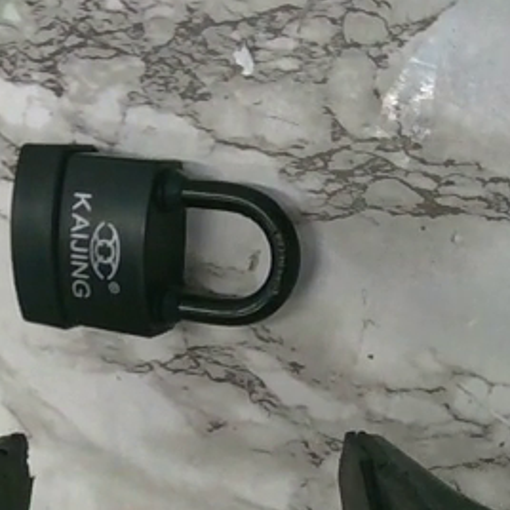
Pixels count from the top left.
Q: If this photo were placed immediately to the right of another photo, would the black padlock at (96, 217) be closer to the join than to this photo's outer edge?
(A) yes
(B) no
A: (A) yes
Q: To find the black padlock at (96, 217) in a copy of this photo flipped top-to-bottom, should you look on the right or left?
(A) right
(B) left
A: (B) left
